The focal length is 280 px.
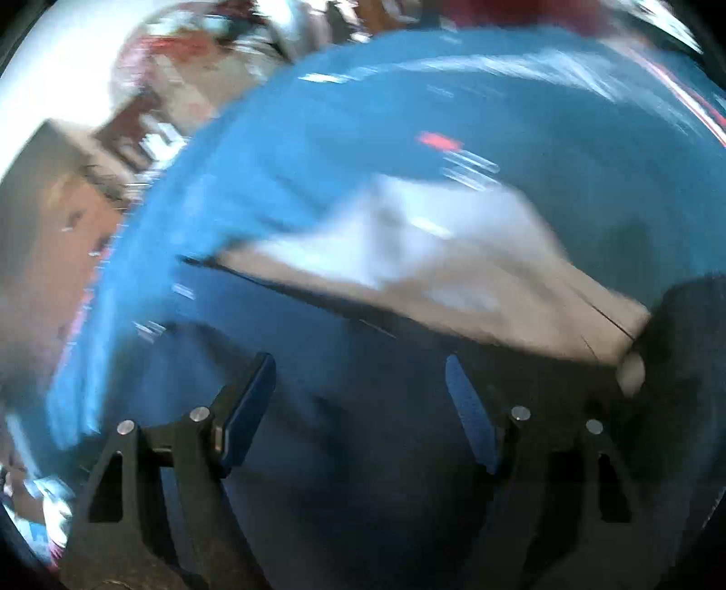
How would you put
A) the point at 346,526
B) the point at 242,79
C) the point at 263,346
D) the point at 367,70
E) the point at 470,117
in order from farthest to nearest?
the point at 242,79 → the point at 367,70 → the point at 470,117 → the point at 263,346 → the point at 346,526

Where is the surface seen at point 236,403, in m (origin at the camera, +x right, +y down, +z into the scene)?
(-0.038, 0.035, 0.075)

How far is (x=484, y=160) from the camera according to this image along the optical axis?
0.719 ft

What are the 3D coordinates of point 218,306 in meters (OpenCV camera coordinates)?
(-0.123, 0.014, 0.221)

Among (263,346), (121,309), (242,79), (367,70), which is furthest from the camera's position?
(242,79)

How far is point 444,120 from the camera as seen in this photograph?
272 millimetres

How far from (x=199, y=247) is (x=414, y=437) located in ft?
1.051

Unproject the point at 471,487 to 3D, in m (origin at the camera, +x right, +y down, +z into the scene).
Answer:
(0.059, 0.105, 0.113)

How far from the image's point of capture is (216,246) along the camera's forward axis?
11.63 inches

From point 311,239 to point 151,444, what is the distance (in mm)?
203

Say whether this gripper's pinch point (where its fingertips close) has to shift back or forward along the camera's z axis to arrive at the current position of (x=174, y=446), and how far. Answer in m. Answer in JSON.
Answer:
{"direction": "back", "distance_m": 0.075}

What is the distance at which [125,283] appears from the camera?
34.6 centimetres

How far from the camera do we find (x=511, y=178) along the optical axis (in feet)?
0.652

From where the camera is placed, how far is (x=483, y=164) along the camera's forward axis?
0.218 meters

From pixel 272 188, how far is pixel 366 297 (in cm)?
21.0

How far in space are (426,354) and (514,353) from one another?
0.177 feet

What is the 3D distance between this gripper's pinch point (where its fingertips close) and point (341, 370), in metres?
0.039

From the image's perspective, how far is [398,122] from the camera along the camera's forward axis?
298mm

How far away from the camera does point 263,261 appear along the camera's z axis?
0.804 feet

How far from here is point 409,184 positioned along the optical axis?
218 millimetres

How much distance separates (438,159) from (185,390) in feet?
1.027

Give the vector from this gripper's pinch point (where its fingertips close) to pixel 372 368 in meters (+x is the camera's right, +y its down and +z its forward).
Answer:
(0.006, 0.009, 0.031)

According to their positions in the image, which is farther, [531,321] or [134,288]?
[134,288]

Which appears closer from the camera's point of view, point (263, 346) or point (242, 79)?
point (263, 346)

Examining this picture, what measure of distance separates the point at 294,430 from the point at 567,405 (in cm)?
16.6

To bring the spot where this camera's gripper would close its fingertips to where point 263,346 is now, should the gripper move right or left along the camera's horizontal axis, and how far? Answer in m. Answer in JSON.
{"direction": "left", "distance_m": 0.069}

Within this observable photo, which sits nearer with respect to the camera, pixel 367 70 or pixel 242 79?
pixel 367 70
